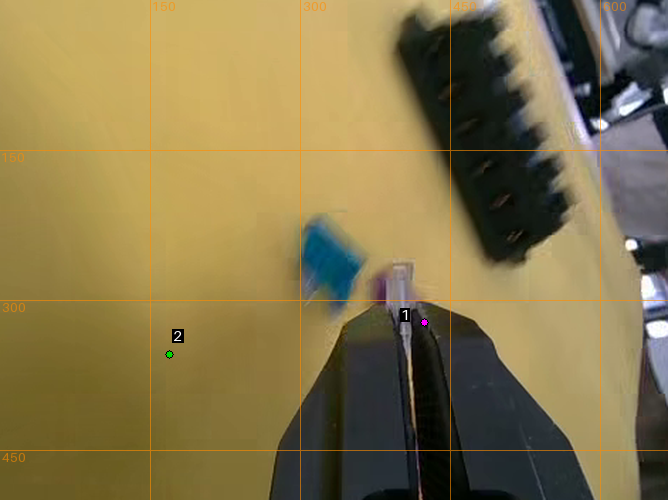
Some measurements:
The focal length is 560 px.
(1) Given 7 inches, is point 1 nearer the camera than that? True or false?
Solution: True
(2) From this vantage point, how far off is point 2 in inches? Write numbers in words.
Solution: Four inches
